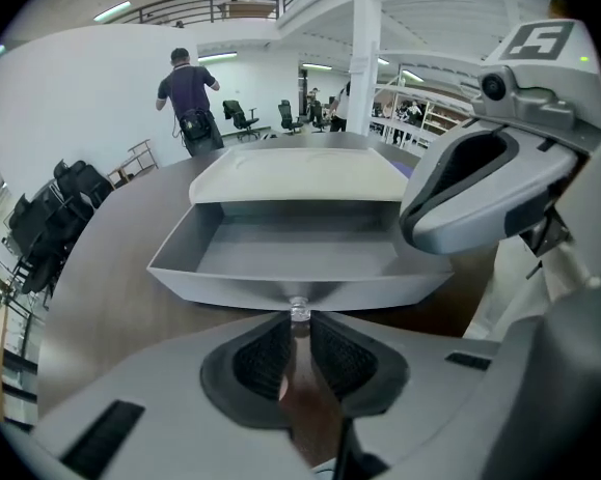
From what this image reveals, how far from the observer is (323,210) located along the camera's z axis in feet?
0.747

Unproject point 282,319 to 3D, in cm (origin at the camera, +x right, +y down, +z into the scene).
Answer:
(-1.2, 5.3, 9.8)

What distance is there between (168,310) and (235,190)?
152 mm

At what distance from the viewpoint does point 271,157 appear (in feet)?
0.722

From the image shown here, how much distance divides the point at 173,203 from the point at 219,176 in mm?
197

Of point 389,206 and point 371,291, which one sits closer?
point 371,291

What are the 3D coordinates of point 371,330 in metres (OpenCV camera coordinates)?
(0.038, 0.048, 0.074)

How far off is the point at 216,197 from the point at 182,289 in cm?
10.1

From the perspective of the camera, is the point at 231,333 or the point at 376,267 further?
the point at 376,267

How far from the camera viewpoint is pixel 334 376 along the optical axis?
83mm

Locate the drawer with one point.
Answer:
(296,248)

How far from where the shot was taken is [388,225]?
0.198 meters

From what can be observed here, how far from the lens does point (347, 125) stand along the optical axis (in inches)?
78.27

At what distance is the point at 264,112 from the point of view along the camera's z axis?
392.5 cm

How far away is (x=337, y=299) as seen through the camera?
0.124 metres

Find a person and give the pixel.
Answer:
[192, 88]

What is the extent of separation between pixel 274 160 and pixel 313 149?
0.073 m

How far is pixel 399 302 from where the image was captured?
0.134 metres

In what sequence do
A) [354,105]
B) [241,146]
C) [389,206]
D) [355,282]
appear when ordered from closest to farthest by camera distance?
[355,282] → [389,206] → [241,146] → [354,105]
